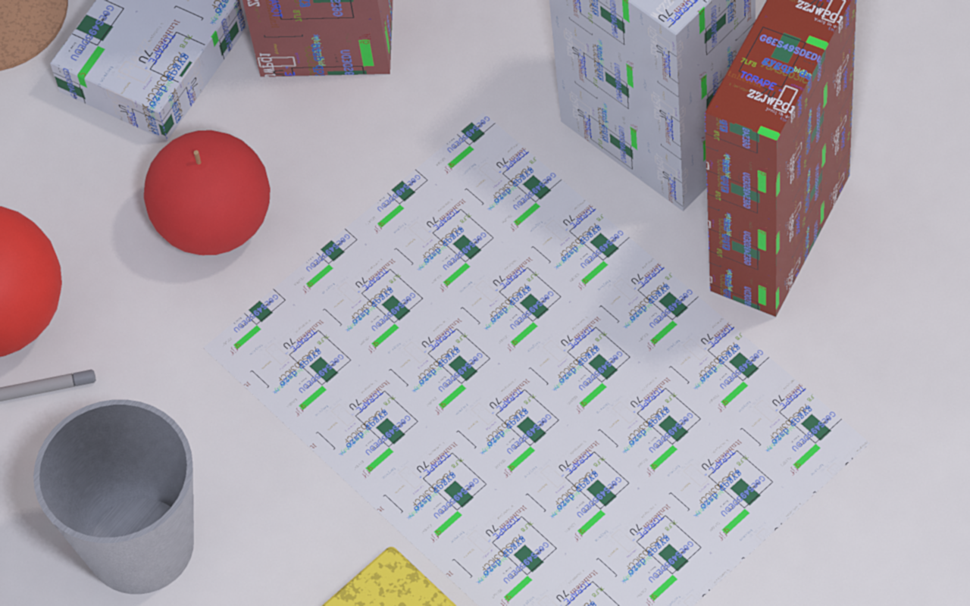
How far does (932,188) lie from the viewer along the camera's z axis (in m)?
1.906

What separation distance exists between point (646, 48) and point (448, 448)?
0.239 m

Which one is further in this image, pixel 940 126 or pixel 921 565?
pixel 940 126

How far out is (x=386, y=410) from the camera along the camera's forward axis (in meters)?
1.863

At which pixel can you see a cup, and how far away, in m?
(120, 492), 1.836 m

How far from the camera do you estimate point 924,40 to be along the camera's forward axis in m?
1.954

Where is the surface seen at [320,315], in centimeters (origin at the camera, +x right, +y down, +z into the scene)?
(-9.0, 0.7, 189.4)

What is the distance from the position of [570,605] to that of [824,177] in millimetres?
267

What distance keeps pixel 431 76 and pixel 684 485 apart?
0.295 meters

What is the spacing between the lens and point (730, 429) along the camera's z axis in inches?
72.54

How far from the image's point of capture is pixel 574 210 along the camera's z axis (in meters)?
1.916

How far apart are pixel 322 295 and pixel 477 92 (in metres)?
0.154

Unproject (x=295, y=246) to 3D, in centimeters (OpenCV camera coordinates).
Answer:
(-10.5, -3.1, 191.7)

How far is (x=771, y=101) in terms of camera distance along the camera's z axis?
172.7 centimetres

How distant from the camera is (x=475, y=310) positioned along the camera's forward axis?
1.889 m

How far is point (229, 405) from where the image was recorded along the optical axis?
1.871m
